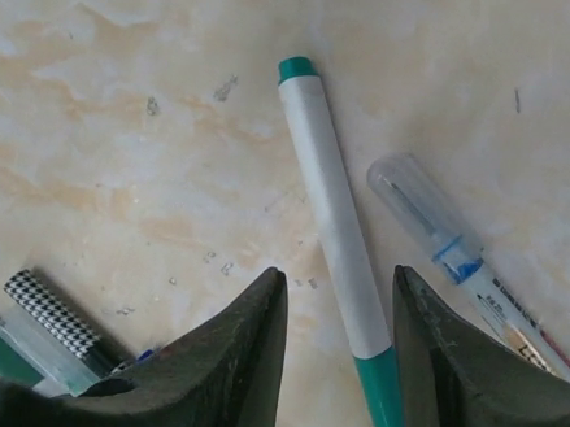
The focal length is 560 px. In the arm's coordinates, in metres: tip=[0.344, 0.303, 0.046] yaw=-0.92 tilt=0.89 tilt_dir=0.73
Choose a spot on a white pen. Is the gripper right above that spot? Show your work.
White pen: pixel (417, 203)
Where the gripper would land: (348, 272)
Error right in the picture ≈ 0.021 m
Error up in the picture ≈ 0.021 m
Picture right, in the arm's axes = (cos(yaw), sin(yaw)) = (cos(-0.92), sin(-0.92)) = (0.606, -0.796)
Picture up, in the arm's axes = (-sin(yaw), cos(yaw)) = (0.796, 0.606)
Move = error right * picture right + error up * picture up = 0.021 * (0.606, -0.796) + 0.021 * (0.796, 0.606) = (0.029, -0.004) m
New position = tip + move = (0.344, 0.303) + (0.029, -0.004) = (0.373, 0.299) m
Length of the move = sqrt(0.029^2 + (-0.004)^2) = 0.029 m
Lined up (within 0.02 m)? 0.029 >= 0.02, so no
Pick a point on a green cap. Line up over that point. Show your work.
Green cap: pixel (379, 378)
Where the gripper would land: (348, 272)
Error right in the picture ≈ 0.010 m
Error up in the picture ≈ -0.031 m
Picture right, in the arm's axes = (cos(yaw), sin(yaw)) = (cos(-0.92), sin(-0.92)) = (0.606, -0.796)
Picture up, in the arm's axes = (-sin(yaw), cos(yaw)) = (0.796, 0.606)
Move = error right * picture right + error up * picture up = 0.010 * (0.606, -0.796) + (-0.031) * (0.796, 0.606) = (-0.019, -0.027) m
New position = tip + move = (0.344, 0.303) + (-0.019, -0.027) = (0.325, 0.276) m
Length of the move = sqrt((-0.019)^2 + (-0.027)^2) = 0.033 m
Lined up before moving (within 0.02 m)? 0.033 >= 0.02, so no
